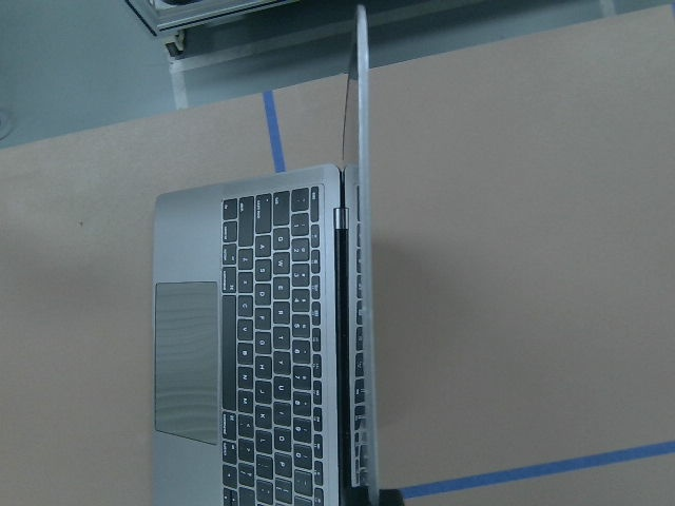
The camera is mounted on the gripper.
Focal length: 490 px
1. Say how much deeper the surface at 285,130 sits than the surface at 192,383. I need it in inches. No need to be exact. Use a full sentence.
The depth of the surface at 285,130 minus the depth of the surface at 192,383 comes out to 3 inches.
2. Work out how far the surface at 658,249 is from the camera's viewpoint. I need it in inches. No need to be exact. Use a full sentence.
From the viewpoint of this photo, the surface at 658,249 is 18 inches away.
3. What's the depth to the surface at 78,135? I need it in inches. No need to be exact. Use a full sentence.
From where the picture was taken, the surface at 78,135 is about 20 inches away.
